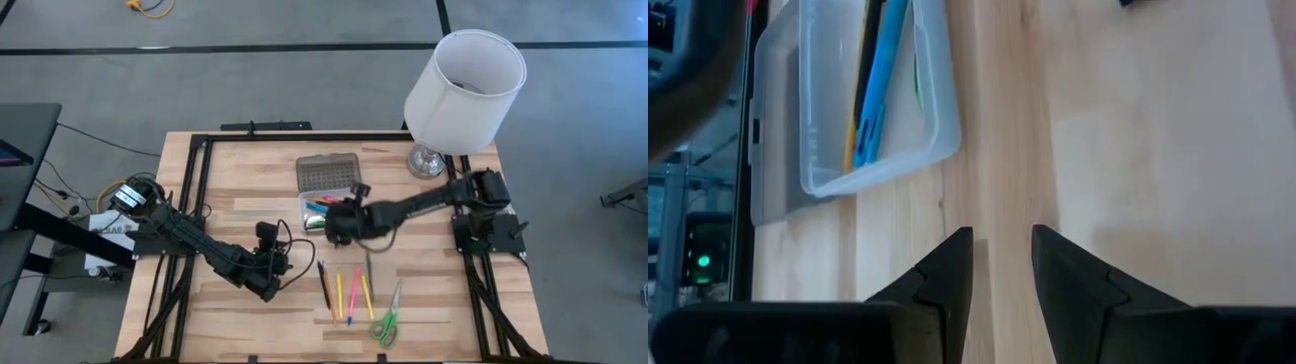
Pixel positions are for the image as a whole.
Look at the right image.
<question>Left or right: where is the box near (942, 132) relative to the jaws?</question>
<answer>left</answer>
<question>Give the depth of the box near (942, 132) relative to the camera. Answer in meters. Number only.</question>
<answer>0.177</answer>
